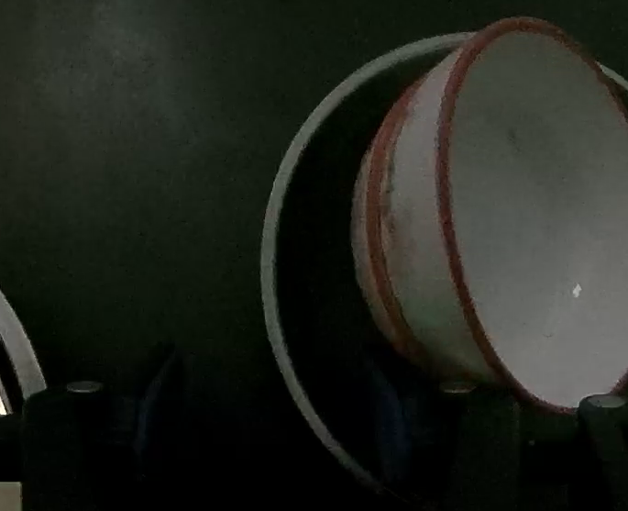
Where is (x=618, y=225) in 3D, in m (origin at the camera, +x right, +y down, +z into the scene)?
(0.079, -0.007, 0.167)

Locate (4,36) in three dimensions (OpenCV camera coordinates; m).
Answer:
(-0.112, -0.078, 0.221)

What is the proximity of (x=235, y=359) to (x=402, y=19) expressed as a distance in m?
0.134

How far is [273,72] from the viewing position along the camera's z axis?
8.96 inches

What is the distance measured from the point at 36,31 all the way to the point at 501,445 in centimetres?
21.2

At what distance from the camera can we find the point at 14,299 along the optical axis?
0.197m

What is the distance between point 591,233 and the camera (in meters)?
0.168

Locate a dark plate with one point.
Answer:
[312,150]

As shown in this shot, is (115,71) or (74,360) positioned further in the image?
(115,71)

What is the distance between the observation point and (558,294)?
0.163m

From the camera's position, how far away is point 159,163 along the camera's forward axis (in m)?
0.215

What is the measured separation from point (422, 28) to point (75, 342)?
0.526 feet

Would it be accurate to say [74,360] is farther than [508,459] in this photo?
Yes

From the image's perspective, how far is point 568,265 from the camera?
0.546 ft

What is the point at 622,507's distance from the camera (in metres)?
0.069

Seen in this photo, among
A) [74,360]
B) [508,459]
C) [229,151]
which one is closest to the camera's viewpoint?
[508,459]

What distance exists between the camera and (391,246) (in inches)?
5.22

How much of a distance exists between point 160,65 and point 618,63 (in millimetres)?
172
